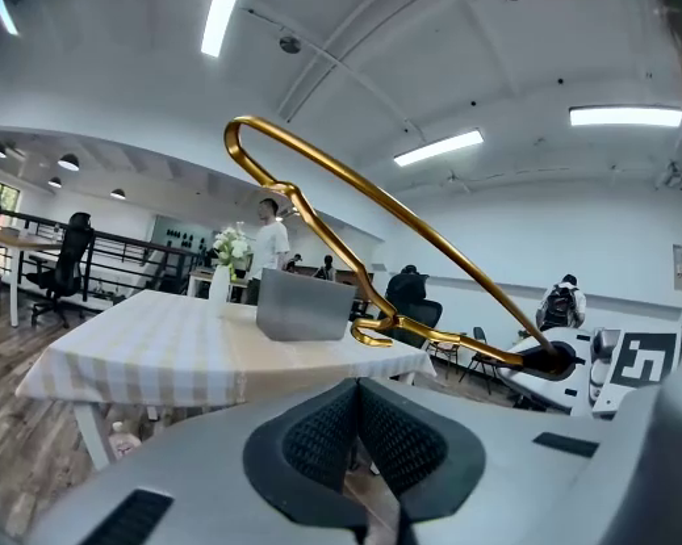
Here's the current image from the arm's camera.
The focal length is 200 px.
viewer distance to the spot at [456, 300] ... 3.40 meters
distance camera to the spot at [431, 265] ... 3.91 meters
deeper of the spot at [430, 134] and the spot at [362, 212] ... the spot at [362, 212]
